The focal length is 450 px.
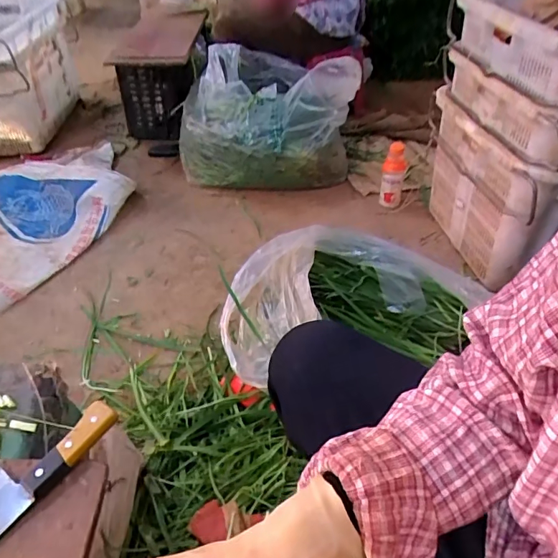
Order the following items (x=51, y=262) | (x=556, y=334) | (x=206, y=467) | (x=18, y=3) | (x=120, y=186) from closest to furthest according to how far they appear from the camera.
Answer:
(x=556, y=334) < (x=206, y=467) < (x=51, y=262) < (x=120, y=186) < (x=18, y=3)

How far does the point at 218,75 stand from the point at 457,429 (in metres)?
1.261

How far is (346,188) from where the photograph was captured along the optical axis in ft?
4.773

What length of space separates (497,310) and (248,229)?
0.983 m

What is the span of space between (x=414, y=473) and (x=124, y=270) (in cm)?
103.7

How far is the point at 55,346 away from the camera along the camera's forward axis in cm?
103.8

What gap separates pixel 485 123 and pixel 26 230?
3.973 ft

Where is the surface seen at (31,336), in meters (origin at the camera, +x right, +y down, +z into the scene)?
(-0.576, 0.134, 1.048)

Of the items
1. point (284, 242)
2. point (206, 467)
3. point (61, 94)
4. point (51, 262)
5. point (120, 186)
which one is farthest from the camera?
point (61, 94)

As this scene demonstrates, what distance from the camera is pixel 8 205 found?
127.6cm

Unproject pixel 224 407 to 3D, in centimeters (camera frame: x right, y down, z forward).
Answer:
(-10.6, 24.9, 87.0)

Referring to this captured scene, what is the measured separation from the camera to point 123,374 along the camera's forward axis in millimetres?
997

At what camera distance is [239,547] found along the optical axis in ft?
0.866

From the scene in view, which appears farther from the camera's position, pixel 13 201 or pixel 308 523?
pixel 13 201

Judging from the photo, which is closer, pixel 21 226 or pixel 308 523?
pixel 308 523

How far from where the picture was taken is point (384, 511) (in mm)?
278

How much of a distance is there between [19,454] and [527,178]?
2.989 feet

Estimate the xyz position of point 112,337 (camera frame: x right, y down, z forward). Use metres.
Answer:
(-0.380, 0.133, 1.028)

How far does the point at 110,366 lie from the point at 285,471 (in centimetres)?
48.4

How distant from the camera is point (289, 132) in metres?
1.275

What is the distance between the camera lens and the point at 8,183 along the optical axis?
1.293 meters

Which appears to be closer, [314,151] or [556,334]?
[556,334]

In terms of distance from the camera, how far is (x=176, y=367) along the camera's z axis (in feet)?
3.158
